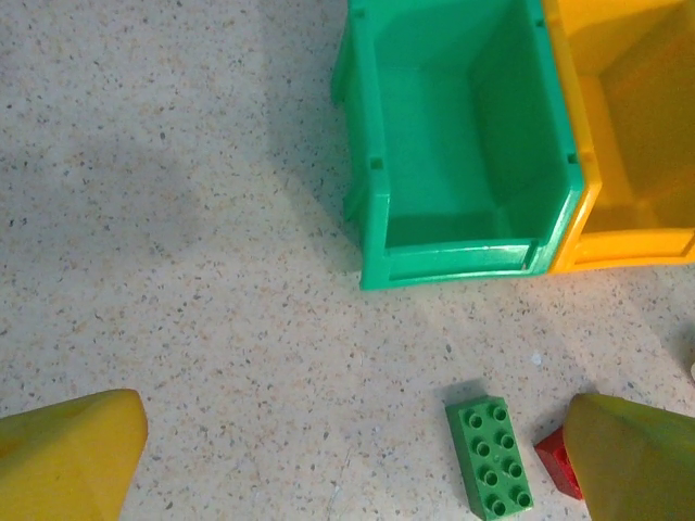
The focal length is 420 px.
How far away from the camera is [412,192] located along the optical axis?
0.969 feet

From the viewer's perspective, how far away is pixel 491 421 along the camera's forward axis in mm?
251

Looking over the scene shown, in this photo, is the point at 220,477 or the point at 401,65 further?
the point at 401,65

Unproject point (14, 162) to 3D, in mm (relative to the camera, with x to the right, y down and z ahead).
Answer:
(-203, -60, 255)

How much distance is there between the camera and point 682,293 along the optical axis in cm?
31.9

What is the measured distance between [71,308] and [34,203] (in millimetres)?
69

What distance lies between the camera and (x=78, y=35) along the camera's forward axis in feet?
0.925

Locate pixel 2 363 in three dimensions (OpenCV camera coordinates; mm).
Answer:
(-189, 57, 230)

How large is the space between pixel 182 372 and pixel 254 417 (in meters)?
0.049

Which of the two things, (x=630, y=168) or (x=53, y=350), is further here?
(x=630, y=168)

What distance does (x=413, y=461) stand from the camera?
0.838ft

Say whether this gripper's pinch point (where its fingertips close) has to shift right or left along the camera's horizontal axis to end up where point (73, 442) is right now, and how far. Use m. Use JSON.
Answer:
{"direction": "left", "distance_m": 0.048}

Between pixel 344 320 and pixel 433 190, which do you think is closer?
pixel 344 320

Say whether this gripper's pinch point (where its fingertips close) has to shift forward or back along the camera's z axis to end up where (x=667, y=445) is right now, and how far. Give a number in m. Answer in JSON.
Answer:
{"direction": "back", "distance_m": 0.027}

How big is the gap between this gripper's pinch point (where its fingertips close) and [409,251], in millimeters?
158

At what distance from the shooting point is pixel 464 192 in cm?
30.3

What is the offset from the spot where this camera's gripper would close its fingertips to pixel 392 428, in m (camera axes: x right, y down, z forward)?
(0.026, 0.069, 0.165)

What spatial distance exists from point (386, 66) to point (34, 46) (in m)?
0.237

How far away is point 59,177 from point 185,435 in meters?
0.174

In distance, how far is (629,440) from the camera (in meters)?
0.072

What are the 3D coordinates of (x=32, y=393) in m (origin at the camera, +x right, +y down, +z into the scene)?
(-0.172, 0.073, 0.229)

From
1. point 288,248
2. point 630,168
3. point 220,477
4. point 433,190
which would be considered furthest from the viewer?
point 630,168

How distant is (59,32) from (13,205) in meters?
0.124

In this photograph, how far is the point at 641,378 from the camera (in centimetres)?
29.6

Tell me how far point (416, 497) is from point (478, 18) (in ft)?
0.995

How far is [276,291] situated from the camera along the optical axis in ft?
0.871

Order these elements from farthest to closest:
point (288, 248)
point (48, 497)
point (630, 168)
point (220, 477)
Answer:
point (630, 168), point (288, 248), point (220, 477), point (48, 497)
